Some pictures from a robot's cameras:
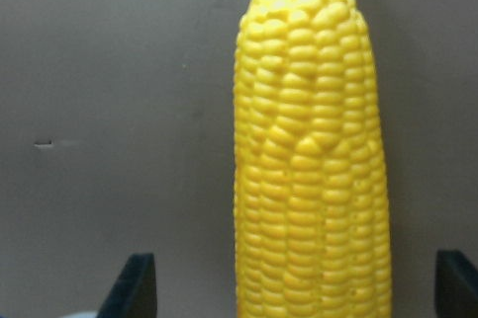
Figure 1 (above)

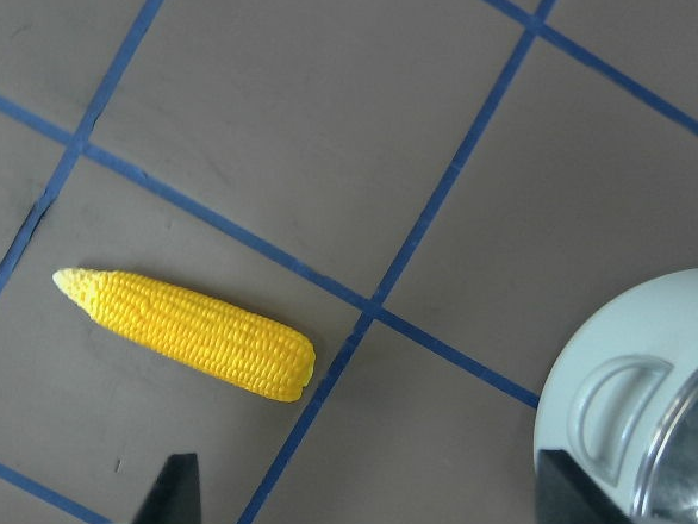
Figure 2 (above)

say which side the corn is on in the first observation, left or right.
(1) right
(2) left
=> 1
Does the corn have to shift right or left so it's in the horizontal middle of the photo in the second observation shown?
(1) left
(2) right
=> 2
